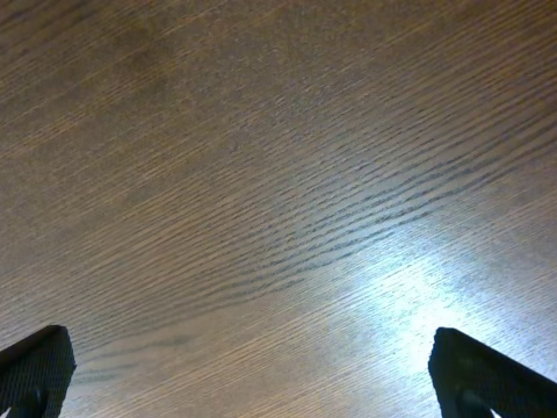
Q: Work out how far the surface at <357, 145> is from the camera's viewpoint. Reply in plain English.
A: Maybe 8.0 in.
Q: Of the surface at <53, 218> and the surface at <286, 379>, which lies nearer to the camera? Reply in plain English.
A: The surface at <53, 218> is nearer.
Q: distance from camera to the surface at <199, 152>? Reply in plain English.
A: 7.5 in or so.
